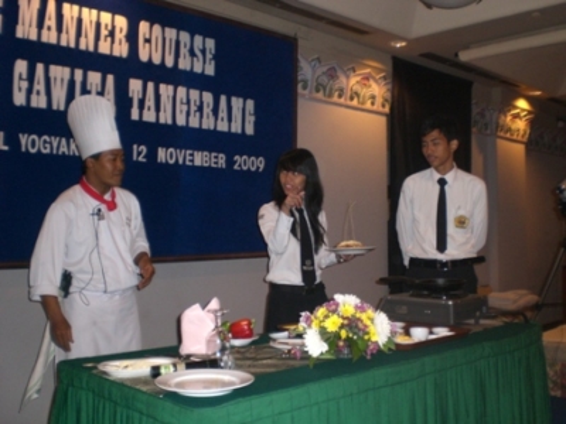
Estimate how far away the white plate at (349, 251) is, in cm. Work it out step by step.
Opposite edges: (328, 249), (375, 248)
Real span ≈ 22.2 cm
Apparent span = √((375 − 328)² + (249 − 248)²) = 47 px
Focal length ≈ 620 px
Depth = focal length × real span / apparent span = 620 × 22.2 / 47 = 292.9 cm
